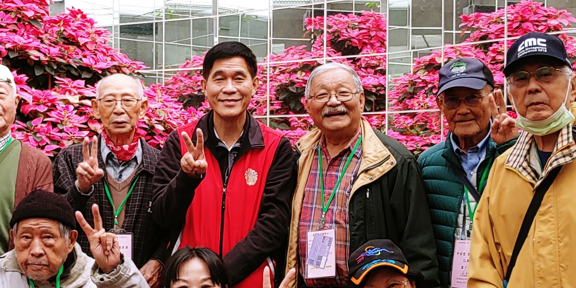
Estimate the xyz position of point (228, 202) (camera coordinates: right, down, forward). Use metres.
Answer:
(-0.22, 0.22, 3.10)

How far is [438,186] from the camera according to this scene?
3123 mm

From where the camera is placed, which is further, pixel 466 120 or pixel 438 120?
pixel 438 120

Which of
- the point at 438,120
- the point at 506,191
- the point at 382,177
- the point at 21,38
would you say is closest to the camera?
the point at 506,191

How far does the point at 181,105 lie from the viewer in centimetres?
731

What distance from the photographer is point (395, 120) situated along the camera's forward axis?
6475mm

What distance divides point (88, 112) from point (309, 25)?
3.30 m

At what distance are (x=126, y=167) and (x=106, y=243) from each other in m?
0.66

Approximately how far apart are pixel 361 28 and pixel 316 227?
4.08 meters

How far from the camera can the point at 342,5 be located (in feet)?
22.8

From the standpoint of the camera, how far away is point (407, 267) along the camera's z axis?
8.49 ft

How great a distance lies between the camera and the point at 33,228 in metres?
2.72

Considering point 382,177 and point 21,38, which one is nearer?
point 382,177

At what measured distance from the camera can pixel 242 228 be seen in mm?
3074

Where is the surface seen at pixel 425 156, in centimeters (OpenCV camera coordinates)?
(51, 5, 327)

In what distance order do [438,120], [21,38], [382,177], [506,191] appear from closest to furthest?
[506,191] → [382,177] → [21,38] → [438,120]

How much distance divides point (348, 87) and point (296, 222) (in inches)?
20.5

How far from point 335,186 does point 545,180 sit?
814 mm

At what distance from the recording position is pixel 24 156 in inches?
127

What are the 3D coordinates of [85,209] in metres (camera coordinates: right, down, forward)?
(-0.79, 0.25, 3.19)

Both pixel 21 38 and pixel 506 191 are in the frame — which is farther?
pixel 21 38

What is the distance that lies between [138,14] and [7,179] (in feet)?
15.5

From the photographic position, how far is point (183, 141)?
9.66ft
